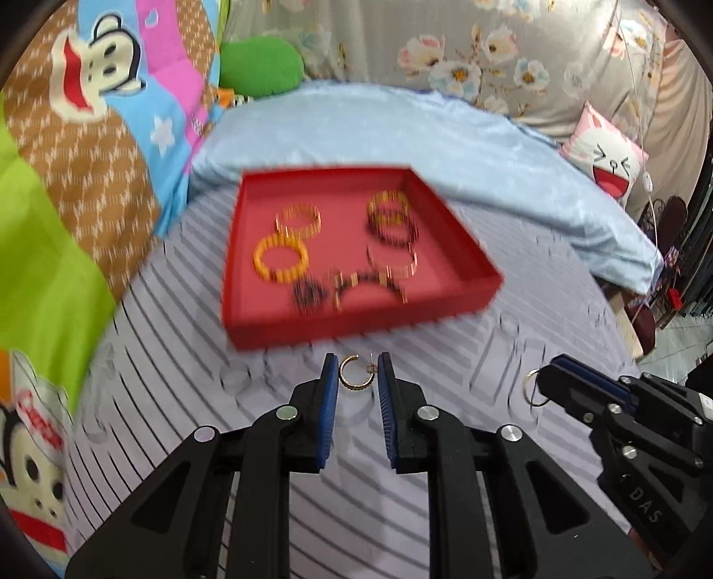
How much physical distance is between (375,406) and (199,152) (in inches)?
18.98

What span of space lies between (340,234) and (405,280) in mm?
96

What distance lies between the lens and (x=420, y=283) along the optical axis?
281mm

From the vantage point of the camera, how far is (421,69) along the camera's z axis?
0.802 m

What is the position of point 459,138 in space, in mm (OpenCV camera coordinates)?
(255, -375, 571)

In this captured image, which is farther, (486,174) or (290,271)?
(486,174)

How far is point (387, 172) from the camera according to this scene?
371mm

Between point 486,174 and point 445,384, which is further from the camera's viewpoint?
point 486,174

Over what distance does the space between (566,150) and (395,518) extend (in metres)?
1.289

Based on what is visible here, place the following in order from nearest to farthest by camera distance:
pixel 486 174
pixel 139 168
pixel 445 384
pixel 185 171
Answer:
1. pixel 445 384
2. pixel 139 168
3. pixel 185 171
4. pixel 486 174

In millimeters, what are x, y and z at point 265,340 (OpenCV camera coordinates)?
(-70, 40, 202)

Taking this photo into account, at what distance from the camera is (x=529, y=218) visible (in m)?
0.412

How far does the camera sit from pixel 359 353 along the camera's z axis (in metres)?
0.222

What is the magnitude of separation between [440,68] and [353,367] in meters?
1.150

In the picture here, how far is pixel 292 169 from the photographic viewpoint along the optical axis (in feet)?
1.098

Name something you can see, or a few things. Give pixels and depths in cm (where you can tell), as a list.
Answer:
- gold hoop earring (355, 379)
- orange beaded bracelet (280, 259)
- red tray (356, 327): 21.7 cm

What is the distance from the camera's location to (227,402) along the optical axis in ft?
0.593

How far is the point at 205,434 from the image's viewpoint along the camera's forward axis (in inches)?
2.44
